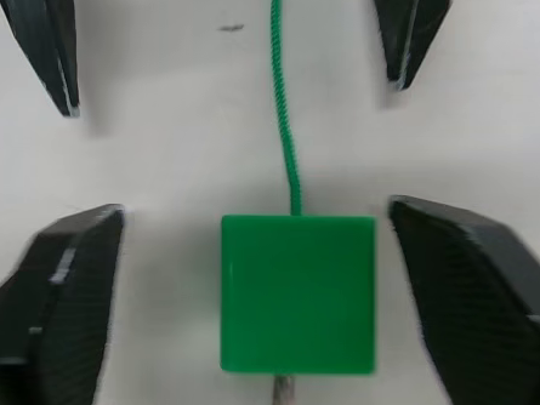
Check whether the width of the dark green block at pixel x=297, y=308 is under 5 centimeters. Yes.
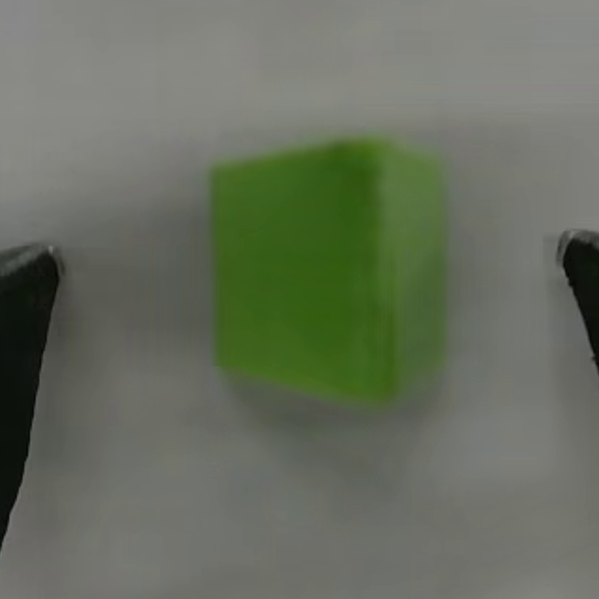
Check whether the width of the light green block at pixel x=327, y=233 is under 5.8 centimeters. Yes.
